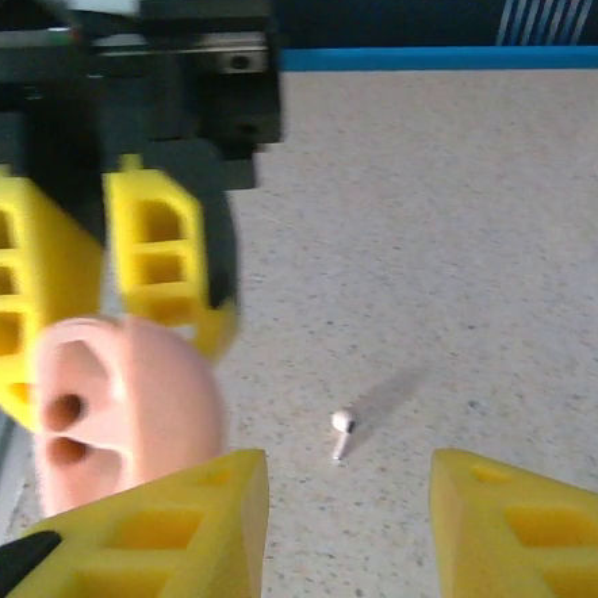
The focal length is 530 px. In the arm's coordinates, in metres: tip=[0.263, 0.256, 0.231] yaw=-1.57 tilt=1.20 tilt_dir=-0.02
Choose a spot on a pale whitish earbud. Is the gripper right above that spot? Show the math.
Pale whitish earbud: at (338, 428)
Where the gripper would land: below the picture
Offset right in the picture ≈ 0.011 m
Offset up in the picture ≈ 0.117 m
Picture right, in the arm's axes = (cos(yaw), sin(yaw)) = (cos(-1.57), sin(-1.57)) = (0.001, -1.000)
Picture up, in the arm's axes = (-sin(yaw), cos(yaw)) = (1.000, 0.001)
Move = offset right × picture right + offset up × picture up = 0.011 × (0.001, -1.000) + 0.117 × (1.000, 0.001) = (0.117, -0.011) m
New position = tip + move = (0.263, 0.256) + (0.117, -0.011) = (0.380, 0.245) m
Length of the move = √(0.117² + (-0.011)²) = 0.118 m
Lined up (within 0.02 m)? 0.118 ≥ 0.02, so no
